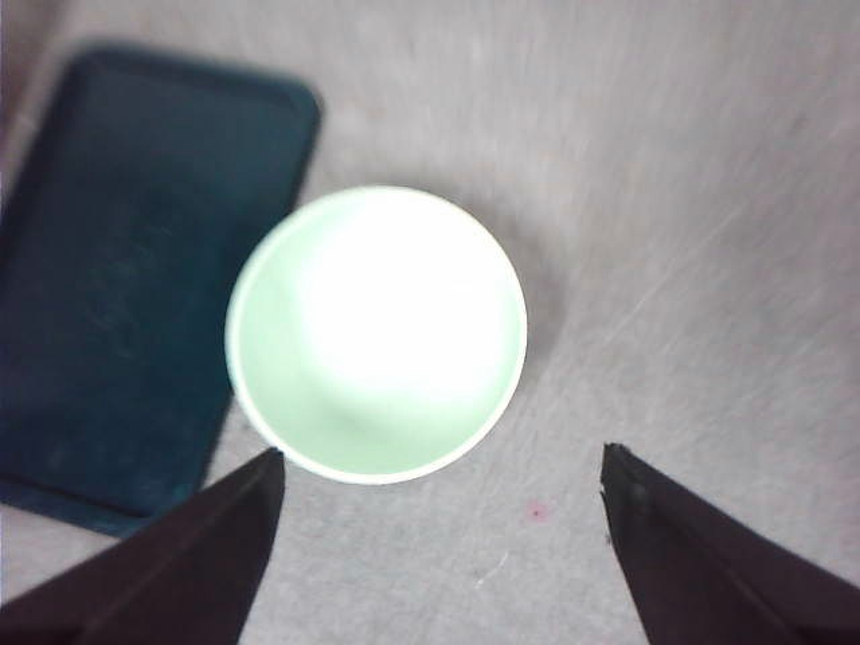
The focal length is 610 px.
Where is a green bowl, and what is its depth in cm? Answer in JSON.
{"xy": [378, 312], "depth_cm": 33.2}
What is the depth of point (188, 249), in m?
0.336
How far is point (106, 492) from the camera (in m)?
0.314
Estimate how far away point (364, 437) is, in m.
0.310
